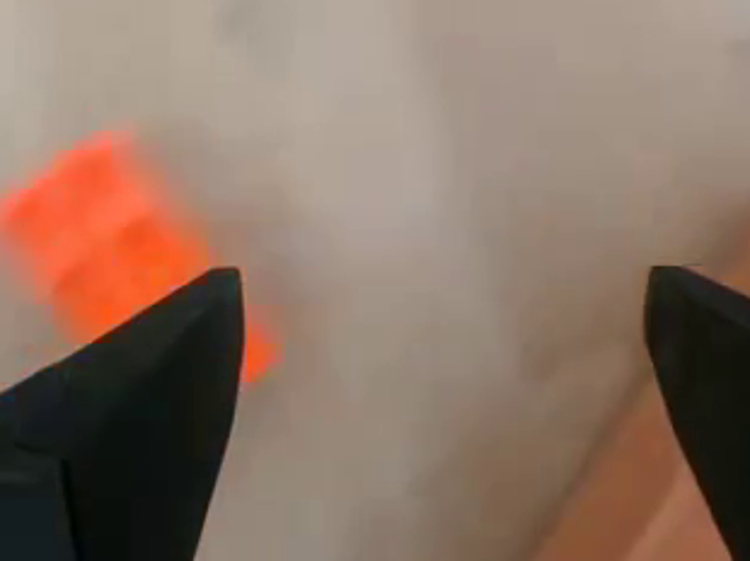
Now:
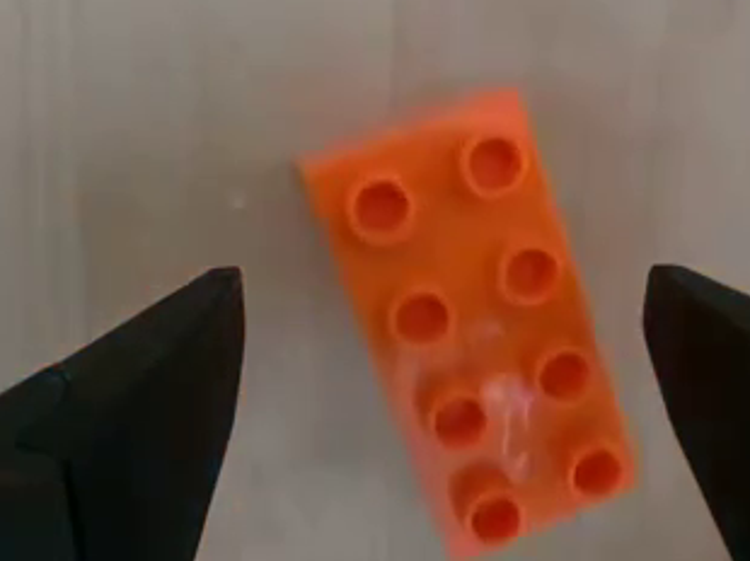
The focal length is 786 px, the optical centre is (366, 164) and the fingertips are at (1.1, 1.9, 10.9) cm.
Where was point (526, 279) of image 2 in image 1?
[139, 237]
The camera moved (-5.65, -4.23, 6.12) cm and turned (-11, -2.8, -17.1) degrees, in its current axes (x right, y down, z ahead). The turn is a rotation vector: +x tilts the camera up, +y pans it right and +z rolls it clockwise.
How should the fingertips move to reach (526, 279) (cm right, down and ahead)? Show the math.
In image 1: (139, 237)
Lens distortion: small
Without the rotation = (139, 237) rotated by (11, 2.8, 17.1) degrees = (189, 24)
Disparity in x = 189 - 526 = -337 px
Pixels from centre = 189 - 366 = -177 px
Depth = (focal length * move right - pixels from centre * move ahead) / disparity = (786 * (-5.65) - (-177) * 6.12) / (-337) = (-4440.9 - (-1083.24)) / (-337) = -3357.66 / (-337) = 10.0 cm
Right of the camera = (x - centre x) * depth / focal length = (526 - 366) * 10.0 / 786 = 2.0 cm
Down from the camera = (y - centre y) * depth / focal length = (279 - 164) * 10.0 / 786 = 1.5 cm
From the fingertips = (right, down, depth) - fingertips = (2.0, 1.5, 10.0) - (1.1, 1.9, 10.9) = (0.9, -0.4, -0.9) cm
Between the fingers? yes
